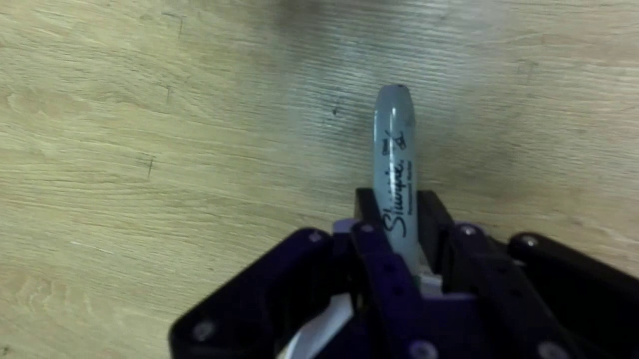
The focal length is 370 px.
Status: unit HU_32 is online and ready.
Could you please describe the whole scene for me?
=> A dark robotic gripper reaches in from the bottom of the view and holds a grey Sharpie marker between its jaws. Beneath it is a light wood-grain surface with a few small dark marks. Part of something white is visible below the gripper.
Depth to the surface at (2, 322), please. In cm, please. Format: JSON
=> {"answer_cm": 33.0}
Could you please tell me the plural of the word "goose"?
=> Geese
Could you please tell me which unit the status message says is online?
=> The status message says that unit HU_32 is online.
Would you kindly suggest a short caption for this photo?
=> Gripper holding a grey Sharpie
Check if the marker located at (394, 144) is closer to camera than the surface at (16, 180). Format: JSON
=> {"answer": true}
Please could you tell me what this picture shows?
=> It shows a dark gripper holding a grey Sharpie marker over a light wood-grain surface.
